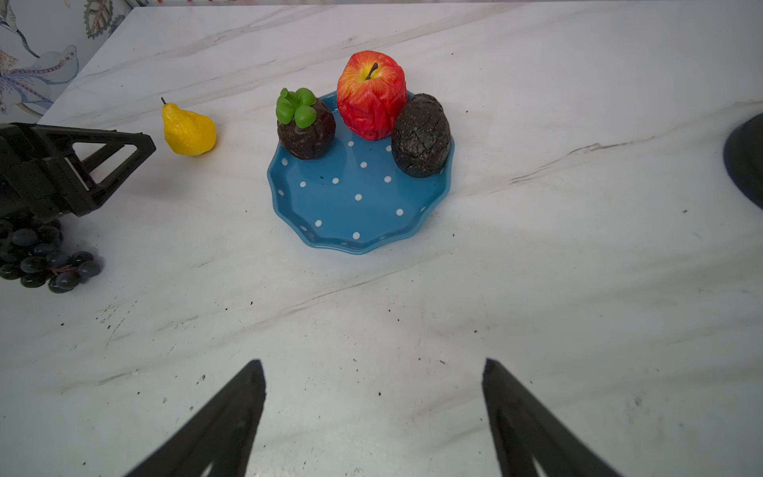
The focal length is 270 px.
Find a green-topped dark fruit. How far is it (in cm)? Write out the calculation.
Pixel: (303, 113)
Edges: (277, 124), (335, 123)
Span in the image = sqrt((335 - 277)^2 + (124 - 123)^2) = 58 px
Physical span: about 5.8 cm
Depth = focal length * physical span / span in the image = 270 * 5.8 / 58 = 27.0 cm
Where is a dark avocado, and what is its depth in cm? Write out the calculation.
Pixel: (422, 128)
Edges: (421, 94), (421, 177)
Span in the image = 177 - 94 = 83 px
Physical span: about 7.1 cm
Depth = focal length * physical span / span in the image = 270 * 7.1 / 83 = 23.1 cm
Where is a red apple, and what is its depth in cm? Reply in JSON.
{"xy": [372, 93], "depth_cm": 24.4}
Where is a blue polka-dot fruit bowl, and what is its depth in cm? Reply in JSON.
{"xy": [348, 201], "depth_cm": 27.9}
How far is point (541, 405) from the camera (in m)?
0.072
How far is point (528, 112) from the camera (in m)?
0.294
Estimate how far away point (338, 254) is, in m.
0.270
